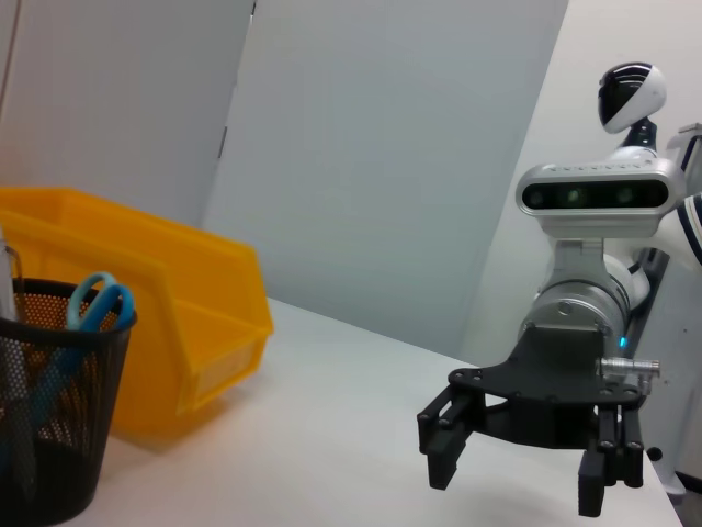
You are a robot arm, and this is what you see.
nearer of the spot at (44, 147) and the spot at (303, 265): the spot at (44, 147)
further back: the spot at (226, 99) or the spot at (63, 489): the spot at (226, 99)
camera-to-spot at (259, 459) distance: 461 mm
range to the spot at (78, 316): 371 mm
